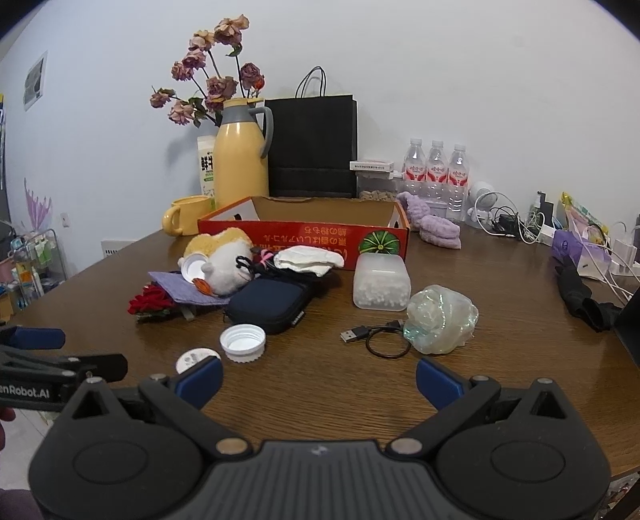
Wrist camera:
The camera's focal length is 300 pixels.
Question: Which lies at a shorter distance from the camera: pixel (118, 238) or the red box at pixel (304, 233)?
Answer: The red box at pixel (304, 233)

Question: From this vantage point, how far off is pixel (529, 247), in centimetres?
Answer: About 60.1 centimetres

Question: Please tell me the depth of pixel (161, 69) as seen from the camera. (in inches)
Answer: About 30.3 inches

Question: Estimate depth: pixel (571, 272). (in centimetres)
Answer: About 38.2 centimetres

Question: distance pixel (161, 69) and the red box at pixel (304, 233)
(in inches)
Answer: About 39.5 inches

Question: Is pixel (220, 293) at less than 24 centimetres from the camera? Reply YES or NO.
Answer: NO

